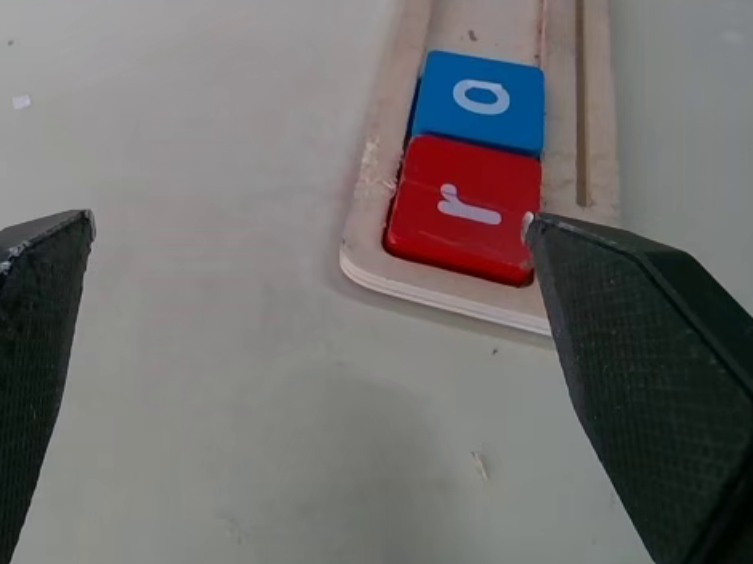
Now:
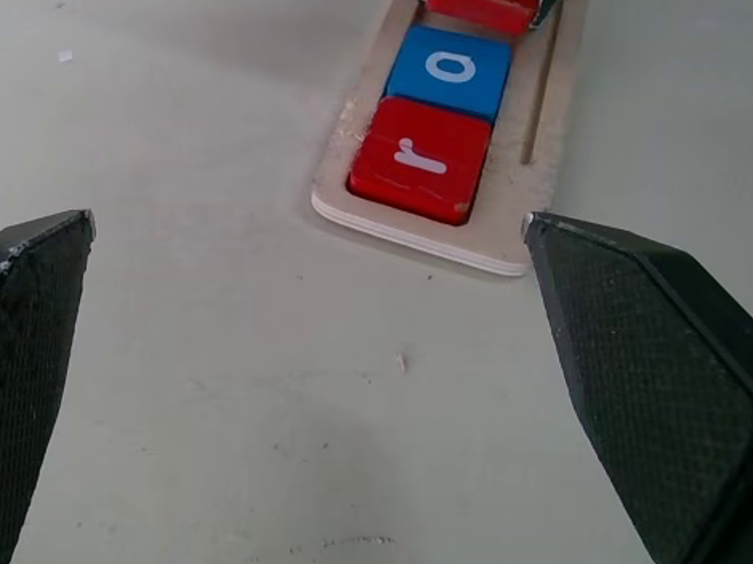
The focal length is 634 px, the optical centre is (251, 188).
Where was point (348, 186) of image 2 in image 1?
[386, 246]
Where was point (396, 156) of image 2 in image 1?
[440, 206]
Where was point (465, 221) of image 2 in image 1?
[530, 281]
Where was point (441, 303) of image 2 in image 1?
[517, 385]
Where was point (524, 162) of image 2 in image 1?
[582, 204]
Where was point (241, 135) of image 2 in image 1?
[245, 188]
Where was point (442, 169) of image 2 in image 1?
[497, 219]
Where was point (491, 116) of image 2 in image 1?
[536, 152]
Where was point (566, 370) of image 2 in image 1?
on the gripper
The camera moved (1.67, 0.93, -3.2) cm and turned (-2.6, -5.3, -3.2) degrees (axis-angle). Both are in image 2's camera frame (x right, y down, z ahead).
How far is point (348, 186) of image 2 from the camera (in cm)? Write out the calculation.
Match in image 1: (386, 246)
Lens distortion: small
Corrected for the turn = (386, 246) rotated by (2.6, 5.3, 3.2) degrees = (445, 227)
Shift in x = 445 - 348 = 97 px
Pixels from centre = 445 - 251 = 194 px
Depth = (focal length * move right - pixels from centre * move ahead) / shift = (634 * 1.67 - 194 * (-3.2)) / 97 = (1058.78 - (-620.8)) / 97 = 1679.58 / 97 = 17.3 cm
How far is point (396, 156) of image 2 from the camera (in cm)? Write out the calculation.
Match in image 1: (440, 206)
Lens distortion: small
Corrected for the turn = (440, 206) rotated by (2.6, 5.3, 3.2) degrees = (505, 190)
Shift in x = 505 - 396 = 109 px
Pixels from centre = 505 - 251 = 254 px
Depth = (focal length * move right - pixels from centre * move ahead) / shift = (634 * 1.67 - 254 * (-3.2)) / 109 = (1058.78 - (-812.8)) / 109 = 1871.58 / 109 = 17.2 cm
